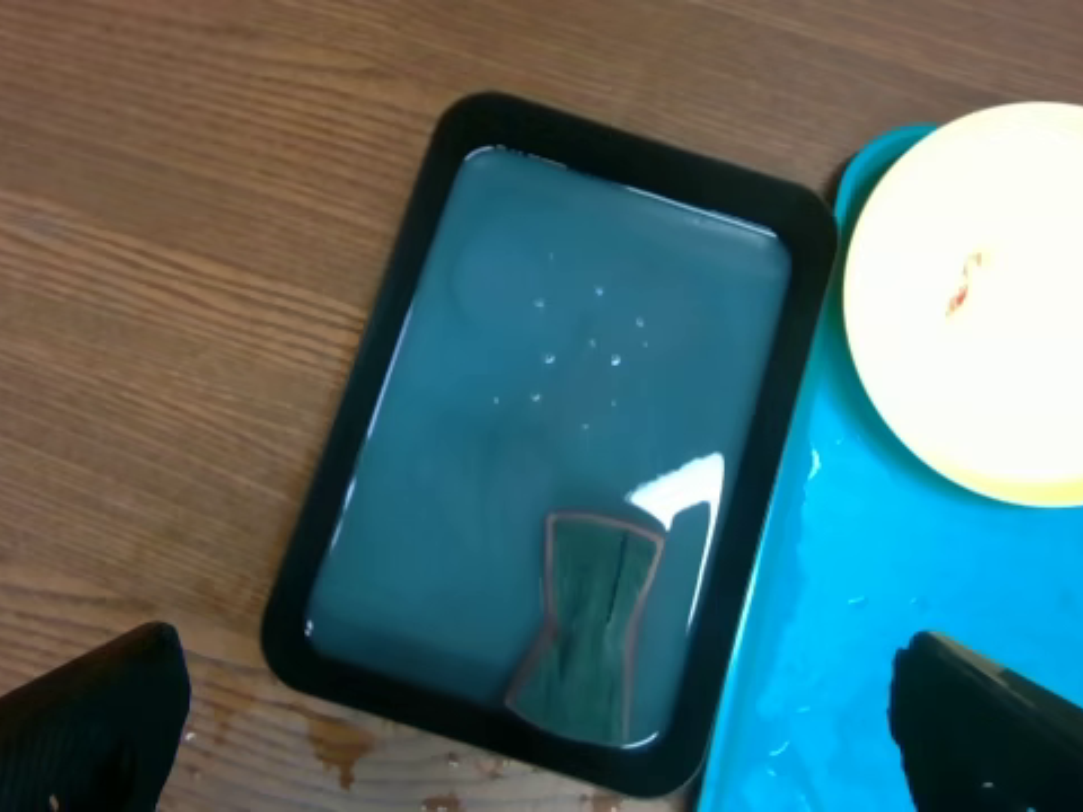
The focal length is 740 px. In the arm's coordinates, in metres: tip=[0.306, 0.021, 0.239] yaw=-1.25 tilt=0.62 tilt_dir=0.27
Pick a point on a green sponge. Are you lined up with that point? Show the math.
Green sponge: at (596, 621)
Spot straight below the gripper: (517, 567)
Gap right in the image ≈ 0.036 m
Gap up in the image ≈ -0.024 m
Image right, in the arm's axes = (cos(yaw), sin(yaw)) = (cos(-1.25), sin(-1.25)) = (0.315, -0.949)
Image up, in the arm's axes = (-sin(yaw), cos(yaw)) = (0.949, 0.315)
Move = gap right × image right + gap up × image up = 0.036 × (0.315, -0.949) + (-0.024) × (0.949, 0.315) = (-0.011, -0.042) m
Goal = tip + move = (0.306, 0.021) + (-0.011, -0.042) = (0.295, -0.021) m
Length of the move = √((-0.011)² + (-0.042)²) = 0.043 m
Lined up (within 0.02 m)? 0.043 ≥ 0.02, so no
